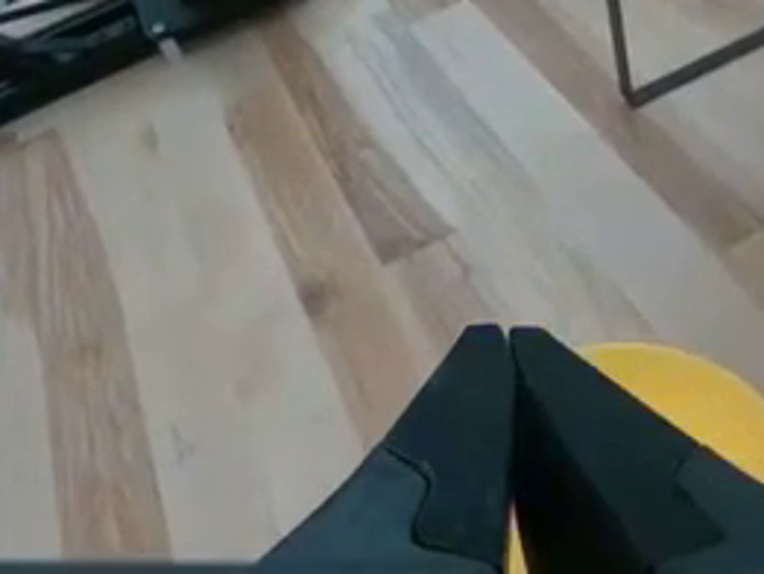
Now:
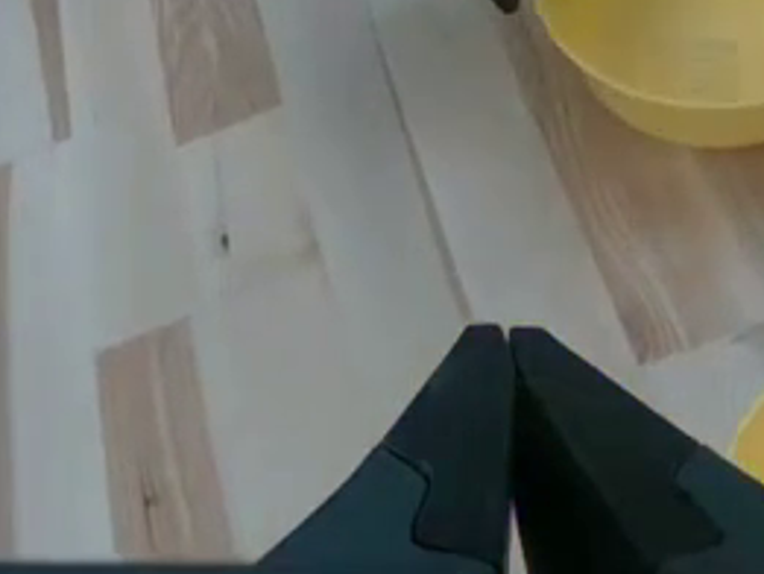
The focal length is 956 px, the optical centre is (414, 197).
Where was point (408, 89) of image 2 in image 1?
hidden
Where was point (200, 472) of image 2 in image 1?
out of view
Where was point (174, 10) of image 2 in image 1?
[80, 489]
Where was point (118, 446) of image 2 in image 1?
out of view
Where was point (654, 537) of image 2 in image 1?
on the gripper
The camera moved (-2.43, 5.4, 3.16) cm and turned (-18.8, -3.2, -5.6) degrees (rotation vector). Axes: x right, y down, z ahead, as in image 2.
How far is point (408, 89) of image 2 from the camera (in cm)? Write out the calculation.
Same point in image 1: hidden, so can't triangulate
Depth ≈ 36.2 cm
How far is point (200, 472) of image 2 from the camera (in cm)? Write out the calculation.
Same point in image 1: out of view, so can't triangulate
Depth ≈ 31.1 cm
